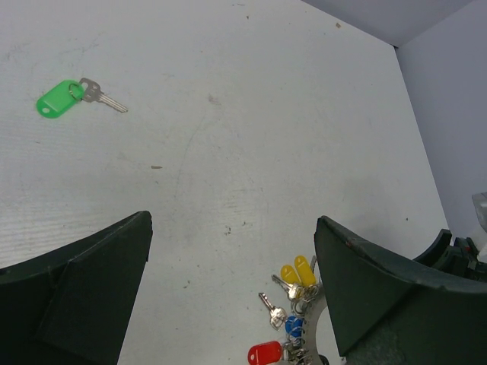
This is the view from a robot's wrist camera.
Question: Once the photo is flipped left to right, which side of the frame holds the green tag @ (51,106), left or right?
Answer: Right

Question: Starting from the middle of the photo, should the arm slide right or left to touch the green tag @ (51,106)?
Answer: Left

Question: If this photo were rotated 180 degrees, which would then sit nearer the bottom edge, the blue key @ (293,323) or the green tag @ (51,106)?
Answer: The green tag

